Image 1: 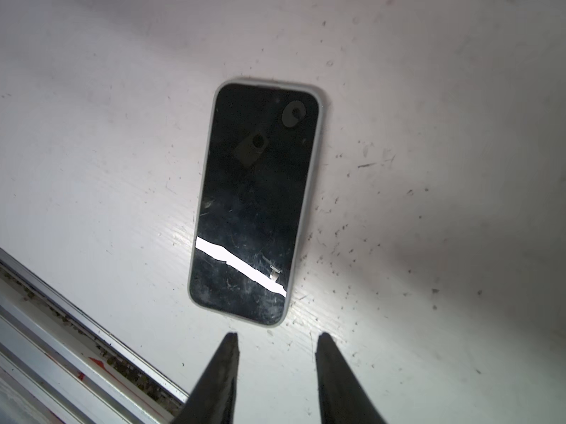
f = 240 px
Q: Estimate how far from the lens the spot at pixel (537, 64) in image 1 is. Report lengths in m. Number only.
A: 0.138
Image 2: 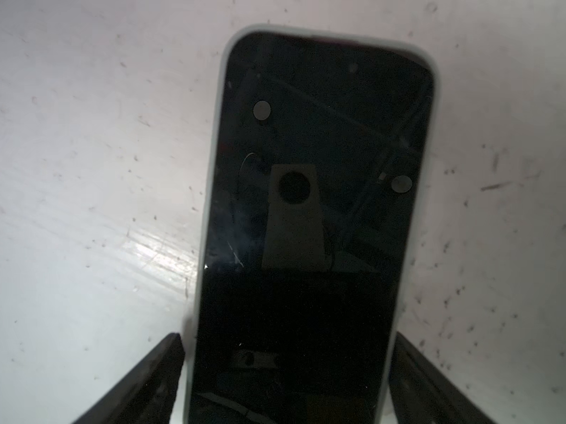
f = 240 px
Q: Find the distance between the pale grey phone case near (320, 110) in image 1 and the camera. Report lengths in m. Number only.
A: 0.147
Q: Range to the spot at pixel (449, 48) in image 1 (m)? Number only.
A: 0.144
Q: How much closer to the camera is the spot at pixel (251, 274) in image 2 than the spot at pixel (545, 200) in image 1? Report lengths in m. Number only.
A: 0.054
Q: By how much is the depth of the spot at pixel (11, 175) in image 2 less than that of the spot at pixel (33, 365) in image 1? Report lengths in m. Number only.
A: 0.113
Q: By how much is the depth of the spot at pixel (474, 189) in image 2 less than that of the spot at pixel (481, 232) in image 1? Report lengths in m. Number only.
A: 0.056
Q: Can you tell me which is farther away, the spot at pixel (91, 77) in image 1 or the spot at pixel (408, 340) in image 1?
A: spot at pixel (91, 77) in image 1
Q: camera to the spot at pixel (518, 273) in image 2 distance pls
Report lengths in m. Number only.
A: 0.094
